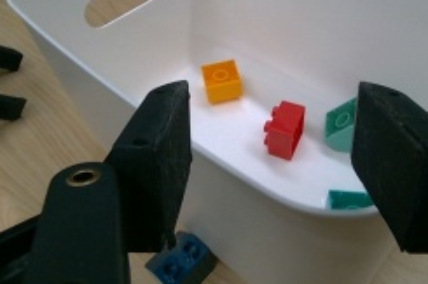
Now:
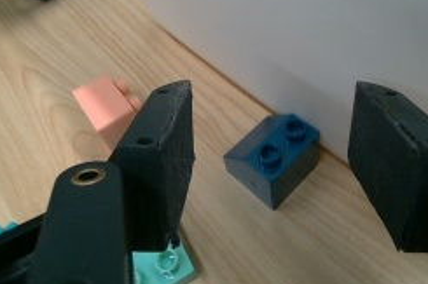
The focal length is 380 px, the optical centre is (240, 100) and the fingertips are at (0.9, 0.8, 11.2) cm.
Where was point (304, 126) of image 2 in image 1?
[196, 244]
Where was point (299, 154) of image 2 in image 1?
[194, 266]
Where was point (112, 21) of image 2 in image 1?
[69, 140]
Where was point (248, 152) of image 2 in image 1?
[156, 267]
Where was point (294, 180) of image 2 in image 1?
[195, 282]
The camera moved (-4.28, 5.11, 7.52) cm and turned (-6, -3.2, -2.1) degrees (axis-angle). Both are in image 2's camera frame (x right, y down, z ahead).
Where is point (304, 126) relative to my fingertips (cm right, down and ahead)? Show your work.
In image 1: (196, 244)
Lens distortion: small
With the camera's turn undone = (196, 244) rotated by (6, 3.2, 2.1) degrees = (214, 198)
Shift in x = 214 - 304 = -90 px
Pixels from centre = 214 - 240 = -26 px
Depth = (focal length × move right - pixels from centre × move ahead) / shift = (380 × (-4.28) - (-26) × 7.52) / (-90) = (-1626.4 - (-195.52)) / (-90) = -1430.88 / (-90) = 15.9 cm
Right of the camera = (x - centre x) × depth / focal length = (304 - 240) × 15.9 / 380 = 2.7 cm
Down from the camera = (y - centre y) × depth / focal length = (126 - 100) × 15.9 / 380 = 1.1 cm
From the fingertips = (right, down, depth) - fingertips = (2.7, 1.1, 15.9) - (0.9, 0.8, 11.2) = (1.8, 0.3, 4.7) cm
Is that point where the fingertips would close? no
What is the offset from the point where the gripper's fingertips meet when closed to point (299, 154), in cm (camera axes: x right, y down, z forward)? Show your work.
In image 1: (194, 266)
Lens distortion: small
With the camera's turn undone = (194, 266) rotated by (6, 3.2, 2.1) degrees = (212, 218)
Shift in x = 212 - 299 = -87 px
Pixels from centre = 212 - 240 = -28 px
Depth = (focal length × move right - pixels from centre × move ahead) / shift = (380 × (-4.28) - (-28) × 7.52) / (-87) = (-1626.4 - (-210.56)) / (-87) = -1415.84 / (-87) = 16.3 cm
Right of the camera = (x - centre x) × depth / focal length = (299 - 240) × 16.3 / 380 = 2.5 cm
Down from the camera = (y - centre y) × depth / focal length = (154 - 100) × 16.3 / 380 = 2.3 cm
From the fingertips = (right, down, depth) - fingertips = (2.5, 2.3, 16.3) - (0.9, 0.8, 11.2) = (1.6, 1.5, 5.1) cm
Is that point where the fingertips would close? no
